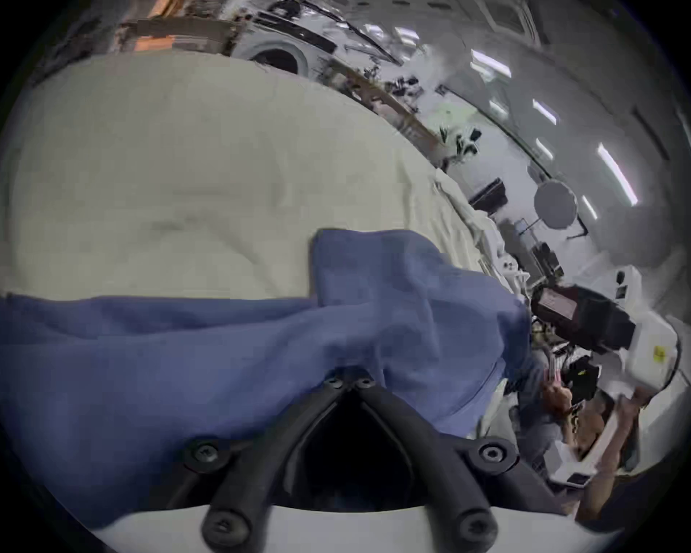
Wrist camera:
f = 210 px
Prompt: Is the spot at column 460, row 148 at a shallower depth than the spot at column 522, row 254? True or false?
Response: false

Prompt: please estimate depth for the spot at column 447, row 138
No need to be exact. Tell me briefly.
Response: About 10 feet from the camera.

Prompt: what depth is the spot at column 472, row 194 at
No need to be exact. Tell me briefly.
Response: Roughly 13 feet.

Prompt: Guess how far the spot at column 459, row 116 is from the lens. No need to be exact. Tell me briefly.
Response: Roughly 10 feet from the viewpoint.

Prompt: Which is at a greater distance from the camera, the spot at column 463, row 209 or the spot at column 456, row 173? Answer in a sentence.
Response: That would be the spot at column 456, row 173.

